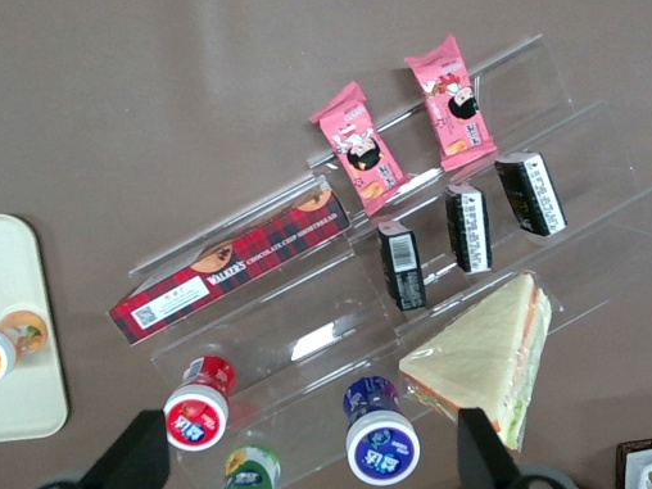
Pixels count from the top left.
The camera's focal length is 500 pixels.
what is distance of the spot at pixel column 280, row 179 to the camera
22.1 in

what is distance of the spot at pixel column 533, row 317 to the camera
16.1 in

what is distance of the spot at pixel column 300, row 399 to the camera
18.3 in

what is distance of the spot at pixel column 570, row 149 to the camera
22.3 in

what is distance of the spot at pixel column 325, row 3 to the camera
20.8 in

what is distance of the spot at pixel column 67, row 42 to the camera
20.7 in

